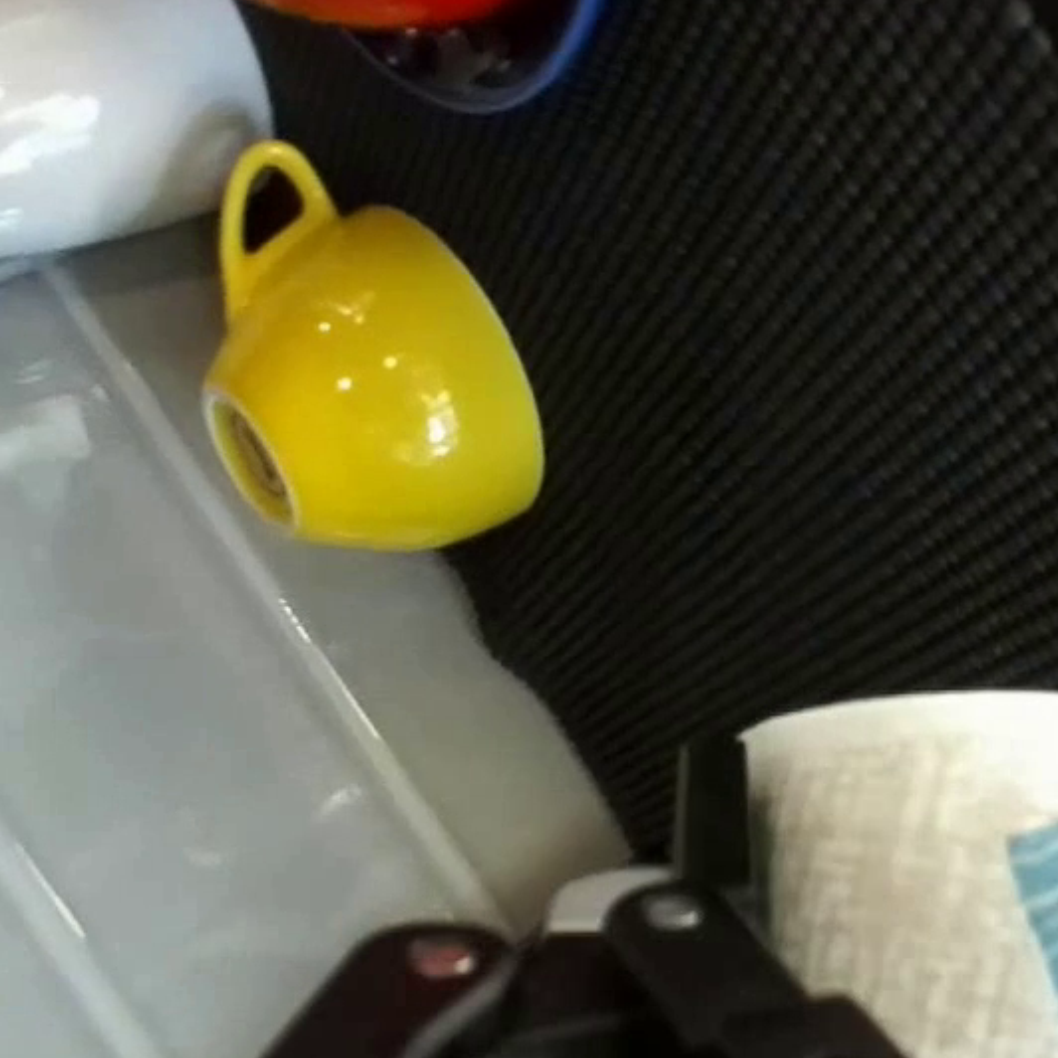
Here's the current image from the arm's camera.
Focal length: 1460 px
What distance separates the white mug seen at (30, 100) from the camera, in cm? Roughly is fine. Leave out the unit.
38
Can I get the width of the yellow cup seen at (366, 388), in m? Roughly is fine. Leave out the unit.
0.07
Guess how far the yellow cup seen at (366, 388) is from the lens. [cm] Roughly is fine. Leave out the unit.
37
